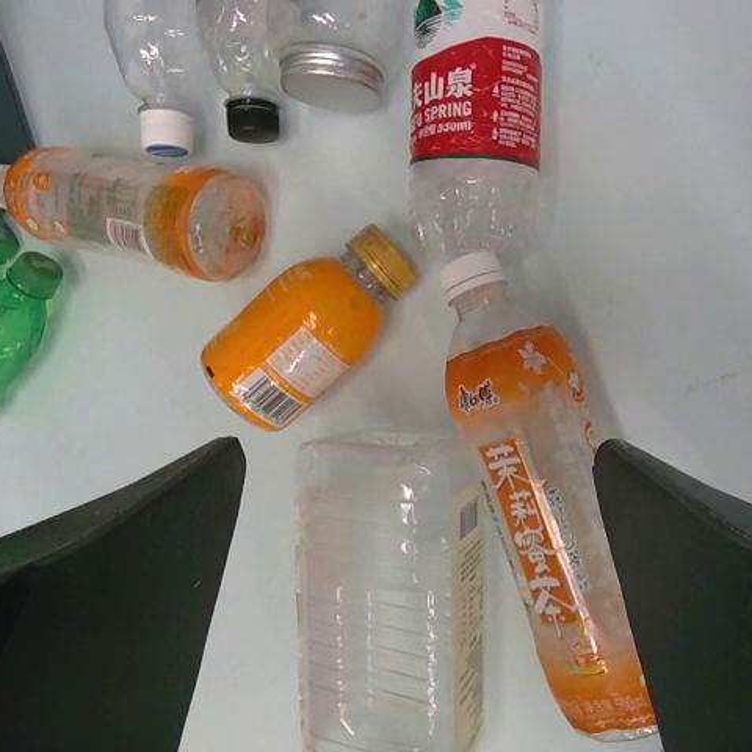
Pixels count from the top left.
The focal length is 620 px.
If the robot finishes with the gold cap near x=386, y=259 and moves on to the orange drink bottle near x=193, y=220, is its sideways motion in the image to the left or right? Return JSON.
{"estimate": "left"}

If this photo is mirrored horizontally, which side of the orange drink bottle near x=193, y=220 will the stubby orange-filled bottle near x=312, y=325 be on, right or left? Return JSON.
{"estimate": "left"}

